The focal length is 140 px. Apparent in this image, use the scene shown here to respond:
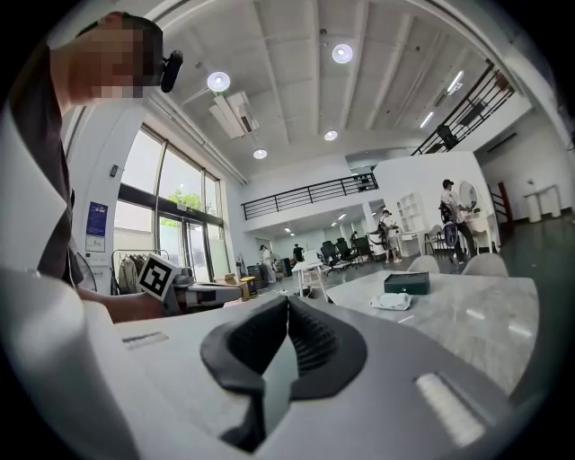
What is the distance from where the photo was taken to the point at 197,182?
3935 mm

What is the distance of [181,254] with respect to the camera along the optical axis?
280.4 cm

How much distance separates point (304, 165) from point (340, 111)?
3.116 metres

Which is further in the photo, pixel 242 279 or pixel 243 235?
pixel 243 235

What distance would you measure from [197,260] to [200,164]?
3262 millimetres

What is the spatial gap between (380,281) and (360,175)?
659.2 centimetres

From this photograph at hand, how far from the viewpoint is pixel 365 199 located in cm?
546.3

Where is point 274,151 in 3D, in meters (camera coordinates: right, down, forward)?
(-0.718, -3.962, 6.360)

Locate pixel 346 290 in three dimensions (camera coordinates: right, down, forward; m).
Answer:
(0.448, 0.481, 0.948)

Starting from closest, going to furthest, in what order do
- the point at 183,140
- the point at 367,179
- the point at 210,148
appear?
the point at 183,140 → the point at 210,148 → the point at 367,179

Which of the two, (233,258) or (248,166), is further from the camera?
(248,166)

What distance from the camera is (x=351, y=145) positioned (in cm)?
592.7

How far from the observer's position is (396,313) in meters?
0.460

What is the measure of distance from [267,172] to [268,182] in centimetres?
60.0

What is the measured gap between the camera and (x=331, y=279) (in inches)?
156.06

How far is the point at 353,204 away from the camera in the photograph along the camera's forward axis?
18.118 ft

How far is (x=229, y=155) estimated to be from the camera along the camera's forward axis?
5.567m
